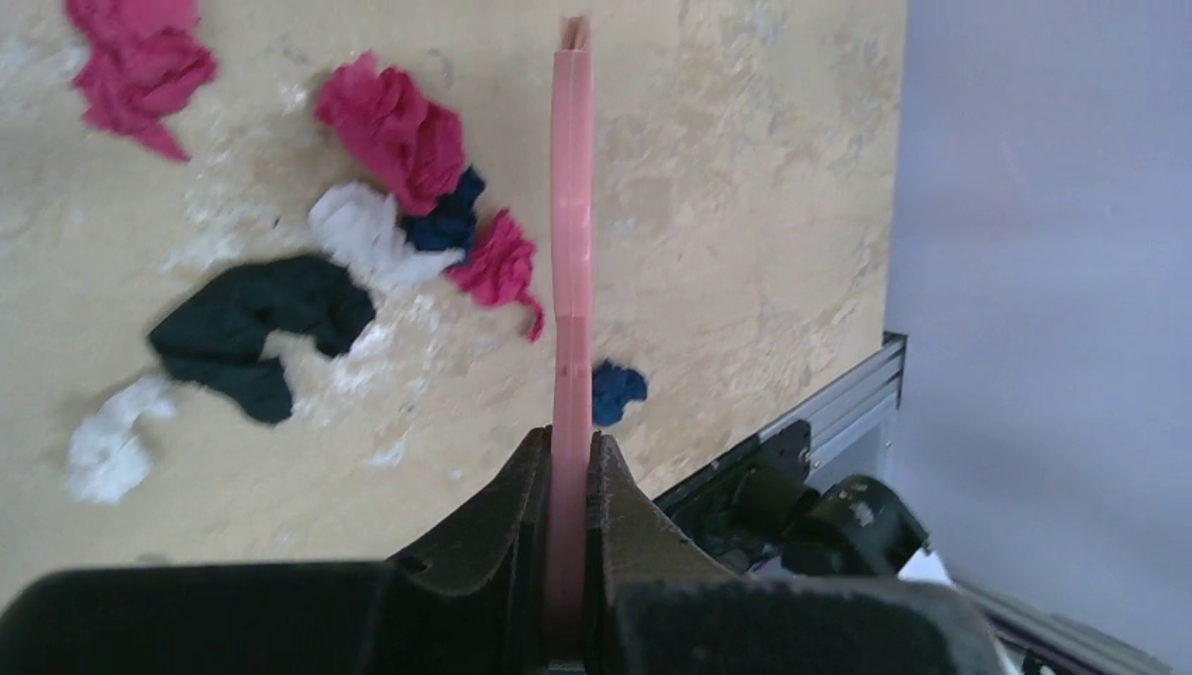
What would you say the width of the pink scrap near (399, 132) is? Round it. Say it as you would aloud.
four centimetres
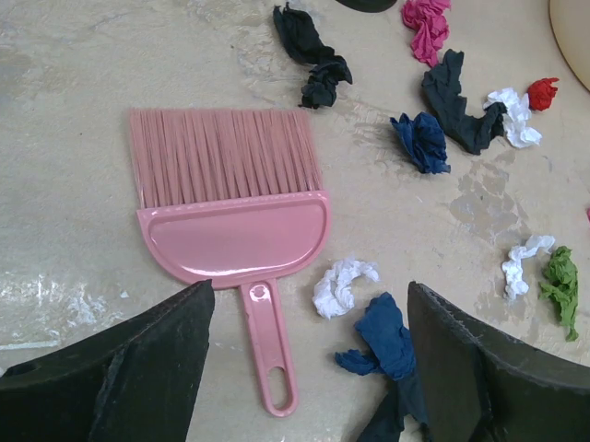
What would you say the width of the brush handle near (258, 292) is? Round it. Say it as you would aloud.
two centimetres
